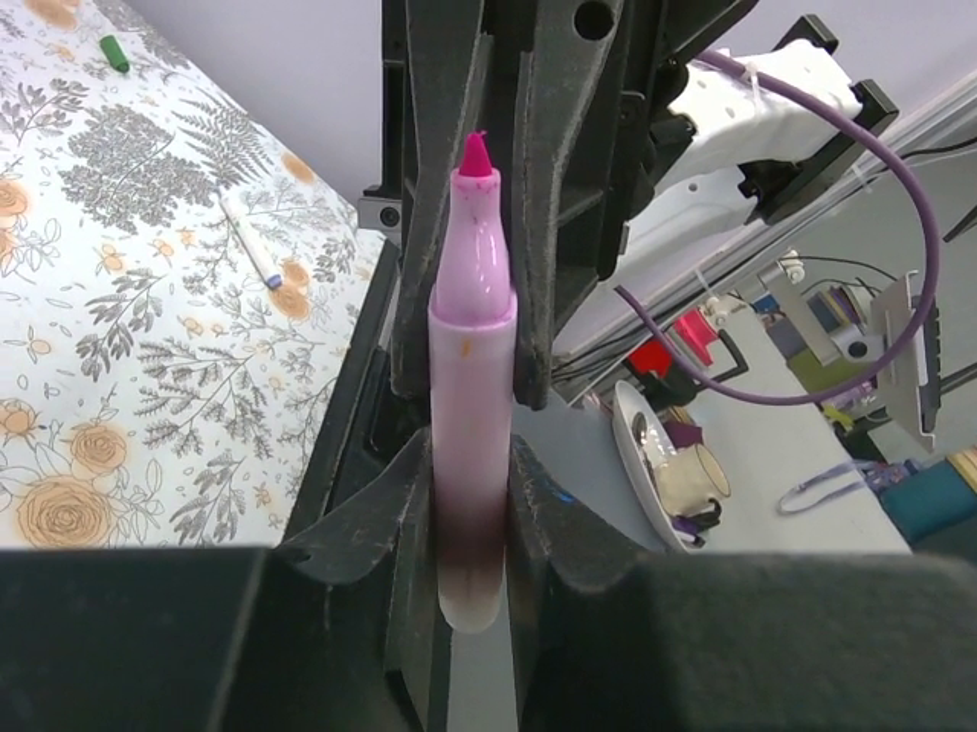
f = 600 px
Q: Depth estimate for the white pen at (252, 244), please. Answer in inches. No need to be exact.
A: Somewhere near 20 in.
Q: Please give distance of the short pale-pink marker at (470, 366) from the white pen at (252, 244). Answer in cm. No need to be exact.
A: Best guess: 46 cm.
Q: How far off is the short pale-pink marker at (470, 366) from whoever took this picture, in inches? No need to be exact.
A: The depth is 4 in.
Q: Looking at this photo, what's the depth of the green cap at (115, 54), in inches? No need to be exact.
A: The green cap at (115, 54) sits about 20 in away.
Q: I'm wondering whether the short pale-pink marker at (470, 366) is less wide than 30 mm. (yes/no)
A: yes
